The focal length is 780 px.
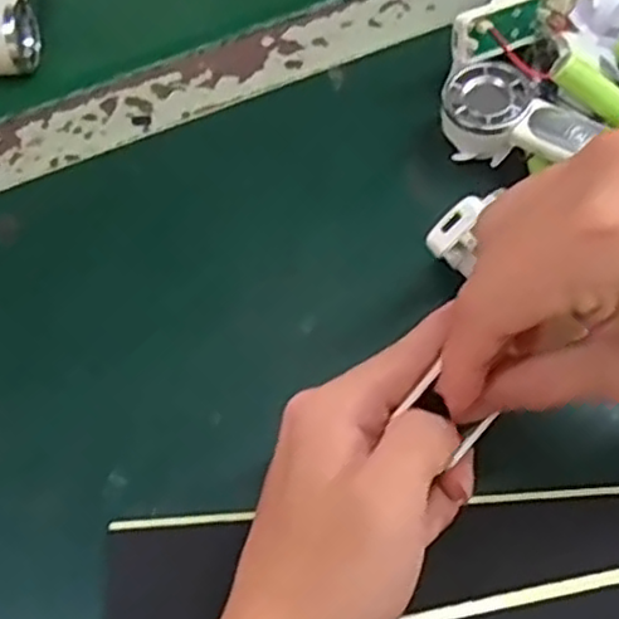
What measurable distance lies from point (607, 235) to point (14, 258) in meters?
0.264

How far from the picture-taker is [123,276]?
0.351 m

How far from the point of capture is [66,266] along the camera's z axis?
0.353 m

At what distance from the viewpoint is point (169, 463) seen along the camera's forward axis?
0.326 meters

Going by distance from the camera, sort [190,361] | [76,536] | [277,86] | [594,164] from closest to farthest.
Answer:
1. [594,164]
2. [76,536]
3. [190,361]
4. [277,86]

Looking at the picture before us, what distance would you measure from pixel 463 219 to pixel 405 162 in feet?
0.389

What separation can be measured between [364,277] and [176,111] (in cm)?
14.2

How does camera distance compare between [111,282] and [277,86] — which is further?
[277,86]

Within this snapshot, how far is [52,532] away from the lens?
0.312 meters

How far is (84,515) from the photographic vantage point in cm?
31.5

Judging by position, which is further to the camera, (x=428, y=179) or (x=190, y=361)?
(x=428, y=179)

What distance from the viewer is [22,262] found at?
0.358 meters

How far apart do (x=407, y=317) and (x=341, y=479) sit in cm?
12.8

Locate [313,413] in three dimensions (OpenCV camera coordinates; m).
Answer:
(0.001, 0.035, 0.265)

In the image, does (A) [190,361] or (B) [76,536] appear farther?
(A) [190,361]

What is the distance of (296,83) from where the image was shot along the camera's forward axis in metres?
0.417

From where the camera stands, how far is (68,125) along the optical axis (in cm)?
40.9

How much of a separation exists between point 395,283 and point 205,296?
0.283ft

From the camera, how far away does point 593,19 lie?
0.379 meters

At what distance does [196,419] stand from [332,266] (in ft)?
0.306

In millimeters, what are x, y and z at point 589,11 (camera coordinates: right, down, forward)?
(132, -141, 378)

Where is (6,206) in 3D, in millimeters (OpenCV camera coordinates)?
(-149, -51, 379)

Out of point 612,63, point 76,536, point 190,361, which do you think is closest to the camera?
point 76,536
